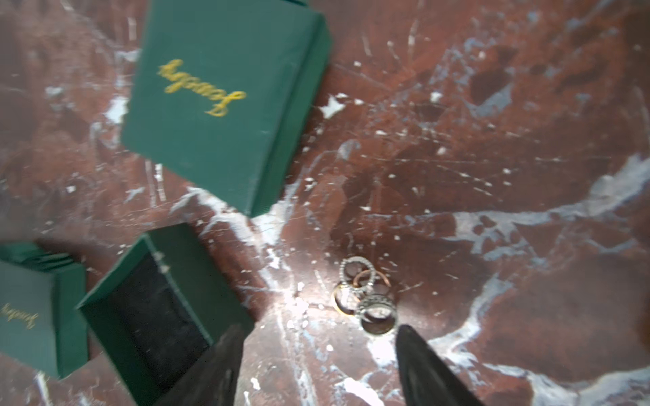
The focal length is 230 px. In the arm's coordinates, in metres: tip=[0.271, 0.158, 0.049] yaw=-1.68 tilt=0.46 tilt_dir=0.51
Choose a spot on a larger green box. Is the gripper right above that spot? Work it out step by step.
Larger green box: pixel (233, 58)
Going straight down, the gripper lands at: (338, 289)
Error right in the image ≈ -0.039 m
Error up in the image ≈ 0.107 m
Image right, in the arm's axes = (cos(yaw), sin(yaw)) = (cos(-1.68), sin(-1.68)) = (-0.109, -0.994)
Image up, in the arm's axes = (-sin(yaw), cos(yaw)) = (0.994, -0.109)
Move = error right × image right + error up × image up = -0.039 × (-0.109, -0.994) + 0.107 × (0.994, -0.109) = (0.111, 0.027) m
Goal = tip + move = (0.271, 0.158) + (0.111, 0.027) = (0.382, 0.185) m
Length of the move = √(0.111² + 0.027²) = 0.114 m
Lined up (within 0.02 m)? 0.114 ≥ 0.02, so no
